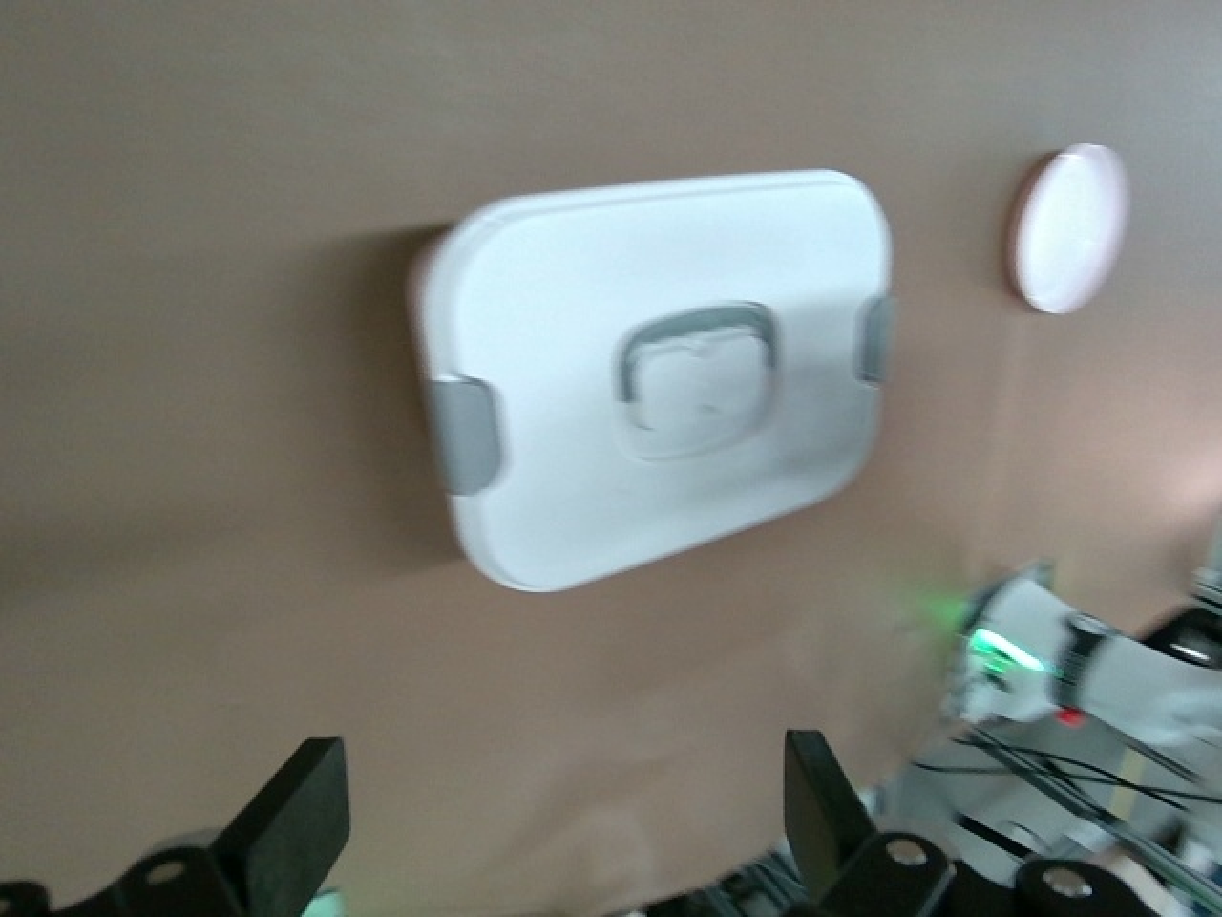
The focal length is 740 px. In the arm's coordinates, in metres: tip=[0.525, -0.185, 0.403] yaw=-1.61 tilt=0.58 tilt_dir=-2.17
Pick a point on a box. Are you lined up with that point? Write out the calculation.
Box: at (659, 373)
Going straight down, the gripper lands at: (304, 365)
Gap right in the picture ≈ 0.181 m
Gap up in the picture ≈ 0.003 m
Picture right, in the arm's axes = (cos(yaw), sin(yaw)) = (cos(-1.61), sin(-1.61)) = (-0.039, -0.999)
Picture up, in the arm's axes = (-sin(yaw), cos(yaw)) = (0.999, -0.039)
Move = gap right × picture right + gap up × picture up = 0.181 × (-0.039, -0.999) + 0.003 × (0.999, -0.039) = (-0.004, -0.181) m
Goal = tip + move = (0.525, -0.185) + (-0.004, -0.181) = (0.521, -0.366) m
Length of the move = √((-0.004)² + (-0.181)²) = 0.181 m
Lined up (within 0.02 m)? 0.181 ≥ 0.02, so no
